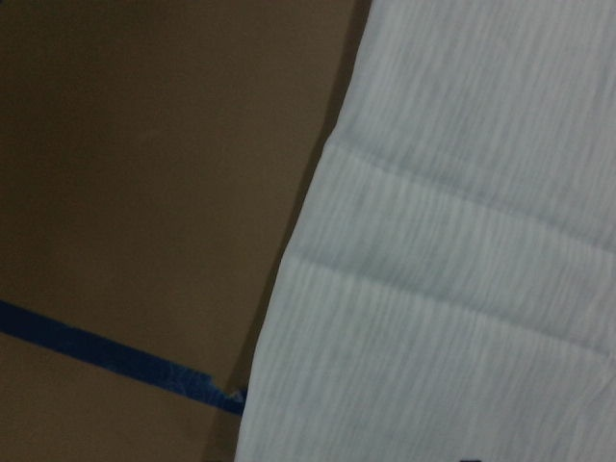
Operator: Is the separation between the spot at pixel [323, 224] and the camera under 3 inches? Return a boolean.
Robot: False
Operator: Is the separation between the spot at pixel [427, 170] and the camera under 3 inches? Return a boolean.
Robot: False
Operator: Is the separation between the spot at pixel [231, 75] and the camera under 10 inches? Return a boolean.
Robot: True
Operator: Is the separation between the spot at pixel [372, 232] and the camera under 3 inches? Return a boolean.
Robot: False
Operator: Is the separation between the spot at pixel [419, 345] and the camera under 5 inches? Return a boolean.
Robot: False
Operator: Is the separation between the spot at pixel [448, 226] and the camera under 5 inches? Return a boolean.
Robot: False
